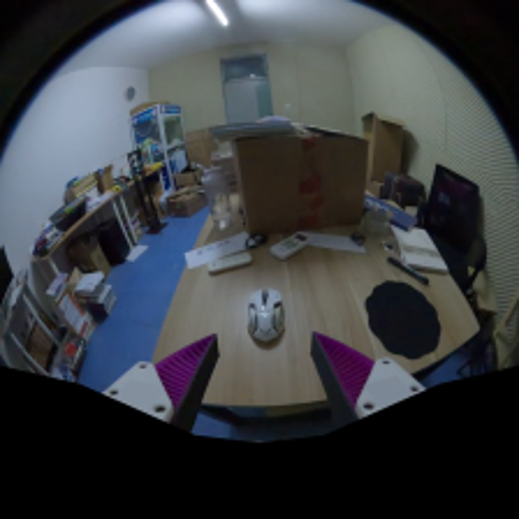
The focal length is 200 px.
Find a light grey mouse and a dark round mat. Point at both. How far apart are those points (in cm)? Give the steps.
Light grey mouse: pixel (267, 313), depth ≈ 35.8 cm
Dark round mat: pixel (406, 316), depth ≈ 34.3 cm
Gap across the image ≈ 30.8 cm
Depth gap = 35.8 - 34.3 = 1.5 cm
Distance = √(gap across the image² + depth gap²) = √(30.8² + 1.5²) = 30.8 cm
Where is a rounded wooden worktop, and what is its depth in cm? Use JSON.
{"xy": [325, 297], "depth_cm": 42.5}
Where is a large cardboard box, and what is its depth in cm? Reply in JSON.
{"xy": [300, 179], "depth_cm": 55.2}
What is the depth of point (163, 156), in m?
2.786
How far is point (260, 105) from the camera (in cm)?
291.7
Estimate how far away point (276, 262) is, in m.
0.540
